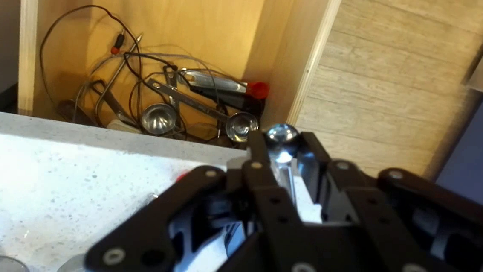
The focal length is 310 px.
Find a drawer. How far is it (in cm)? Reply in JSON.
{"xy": [243, 16], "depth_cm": 37.3}
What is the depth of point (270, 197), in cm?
9.8
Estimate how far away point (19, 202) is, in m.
0.251
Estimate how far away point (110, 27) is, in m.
0.358
